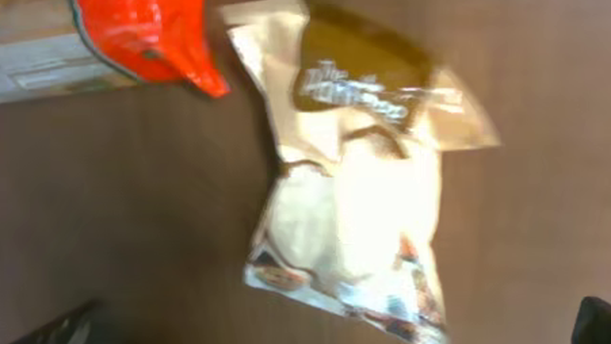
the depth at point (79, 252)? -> Maybe 39.4 cm.
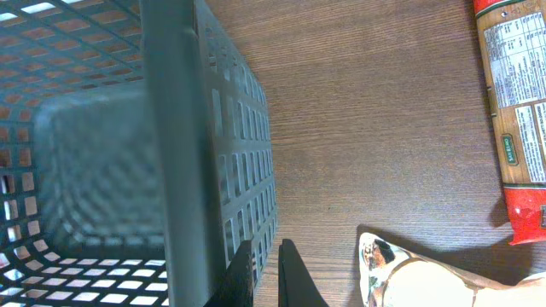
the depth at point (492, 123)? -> Maybe 29.7 cm.
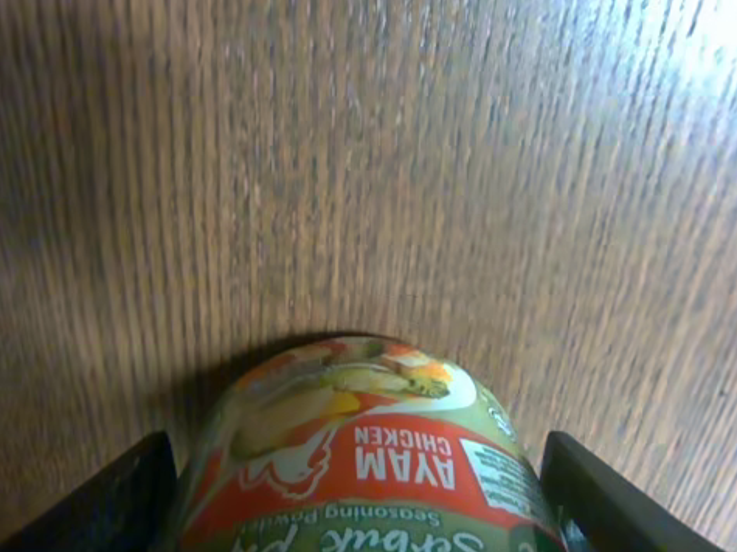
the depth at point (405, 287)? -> Maybe 9.4 cm.
